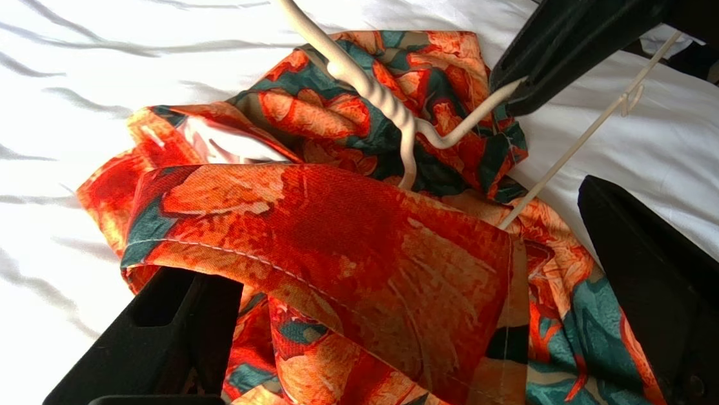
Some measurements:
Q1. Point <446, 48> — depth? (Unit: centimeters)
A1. Approximately 37.0 centimeters

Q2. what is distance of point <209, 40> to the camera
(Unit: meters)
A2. Approximately 0.391 meters

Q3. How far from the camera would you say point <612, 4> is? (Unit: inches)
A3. Approximately 5.6 inches

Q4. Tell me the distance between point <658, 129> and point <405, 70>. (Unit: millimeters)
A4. Approximately 230 millimeters

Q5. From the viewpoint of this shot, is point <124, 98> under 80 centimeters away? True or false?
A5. True

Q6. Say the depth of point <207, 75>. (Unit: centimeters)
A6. Approximately 37.1 centimeters

